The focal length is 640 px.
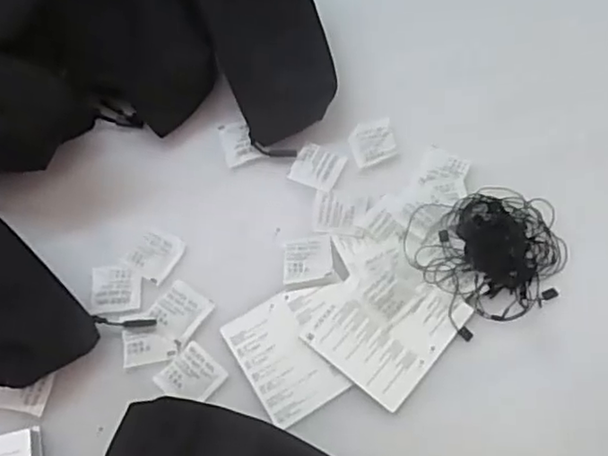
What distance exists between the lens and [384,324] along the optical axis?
0.482m

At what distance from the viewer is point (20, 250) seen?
0.494m

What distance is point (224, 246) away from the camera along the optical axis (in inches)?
20.30

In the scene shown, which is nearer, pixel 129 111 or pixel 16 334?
pixel 16 334

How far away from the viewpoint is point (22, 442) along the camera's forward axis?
17.35 inches

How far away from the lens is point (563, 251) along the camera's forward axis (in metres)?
0.491

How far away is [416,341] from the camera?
1.555ft

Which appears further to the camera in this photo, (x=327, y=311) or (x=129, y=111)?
(x=129, y=111)

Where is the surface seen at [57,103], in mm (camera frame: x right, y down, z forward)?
(-188, -95, 491)

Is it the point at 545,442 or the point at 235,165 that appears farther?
the point at 235,165

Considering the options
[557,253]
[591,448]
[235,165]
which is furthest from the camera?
[235,165]

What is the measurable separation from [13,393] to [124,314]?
3.75 inches

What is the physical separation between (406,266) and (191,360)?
0.177m

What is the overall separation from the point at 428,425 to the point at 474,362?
0.188 feet

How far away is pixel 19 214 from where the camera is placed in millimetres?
516

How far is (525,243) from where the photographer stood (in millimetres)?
496

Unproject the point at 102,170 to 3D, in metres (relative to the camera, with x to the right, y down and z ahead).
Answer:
(-0.172, -0.049, 0.549)

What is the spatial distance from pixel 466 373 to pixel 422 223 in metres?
0.119

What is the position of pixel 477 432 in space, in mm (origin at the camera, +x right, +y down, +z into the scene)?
(120, 141, 446)

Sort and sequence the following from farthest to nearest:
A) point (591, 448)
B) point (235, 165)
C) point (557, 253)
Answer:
1. point (235, 165)
2. point (557, 253)
3. point (591, 448)

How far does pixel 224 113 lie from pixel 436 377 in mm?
281

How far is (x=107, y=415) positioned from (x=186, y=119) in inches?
9.81

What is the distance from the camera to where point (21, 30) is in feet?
1.694
